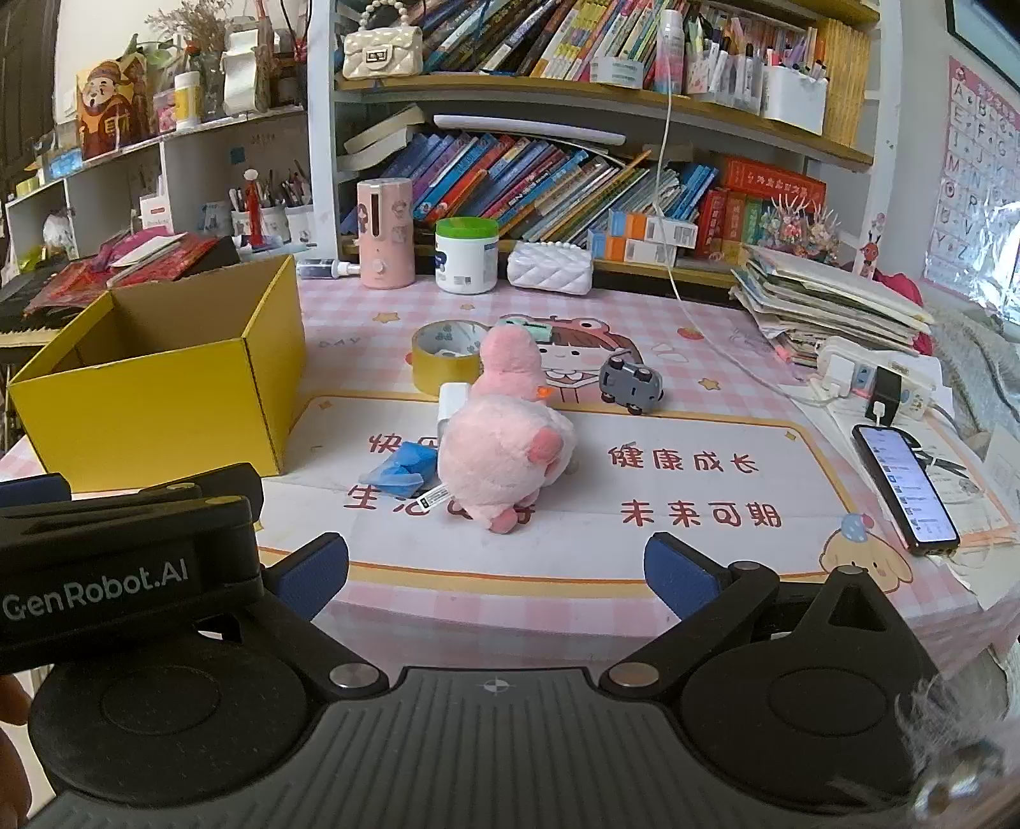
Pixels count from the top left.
With fake shallow focus locked on the nearest part of the scene, which of the pink soft toy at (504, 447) or the green-lidded white jar would look crisper?
the pink soft toy
Would a student be correct in claiming the camera is closer to the green-lidded white jar than to the pink soft toy?
no
If your eyes travel down the frame, which of the green-lidded white jar or the pink soft toy is the final one they meet?
the pink soft toy
Is the claim 'the yellow box at (167, 381) is not on the right side of the photo' correct?
yes
